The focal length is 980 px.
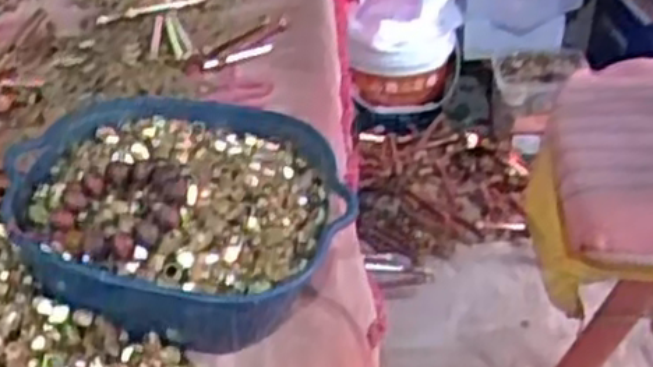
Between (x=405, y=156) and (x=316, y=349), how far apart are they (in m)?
1.071

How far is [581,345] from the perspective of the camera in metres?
1.170

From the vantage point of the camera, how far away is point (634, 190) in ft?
3.640

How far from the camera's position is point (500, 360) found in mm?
1358

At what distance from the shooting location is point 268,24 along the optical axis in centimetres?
111.5

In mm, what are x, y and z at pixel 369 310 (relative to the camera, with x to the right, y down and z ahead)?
(36, 108, 851)

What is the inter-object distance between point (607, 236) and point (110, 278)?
0.619 meters

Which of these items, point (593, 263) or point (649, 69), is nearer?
point (593, 263)

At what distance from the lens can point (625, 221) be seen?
1.057 meters

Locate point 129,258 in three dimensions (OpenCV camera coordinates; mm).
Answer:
(-122, 47, 603)

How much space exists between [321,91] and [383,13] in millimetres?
744

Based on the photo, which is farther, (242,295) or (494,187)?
(494,187)

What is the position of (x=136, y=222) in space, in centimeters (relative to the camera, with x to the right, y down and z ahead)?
(-12.0, 2.5, 61.5)

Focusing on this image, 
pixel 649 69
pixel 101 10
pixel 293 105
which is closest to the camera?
pixel 293 105

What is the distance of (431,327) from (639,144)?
38.8 cm

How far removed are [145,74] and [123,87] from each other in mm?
30

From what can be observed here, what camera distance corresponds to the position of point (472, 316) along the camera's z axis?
141.8 centimetres

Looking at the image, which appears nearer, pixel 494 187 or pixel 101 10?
pixel 101 10

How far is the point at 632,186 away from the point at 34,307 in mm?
721

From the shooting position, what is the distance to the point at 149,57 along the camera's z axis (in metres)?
1.024

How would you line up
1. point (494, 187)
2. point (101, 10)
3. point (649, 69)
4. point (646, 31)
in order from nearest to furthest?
point (101, 10) < point (649, 69) < point (494, 187) < point (646, 31)

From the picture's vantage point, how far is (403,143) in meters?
1.748

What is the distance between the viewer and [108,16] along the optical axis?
1138 mm
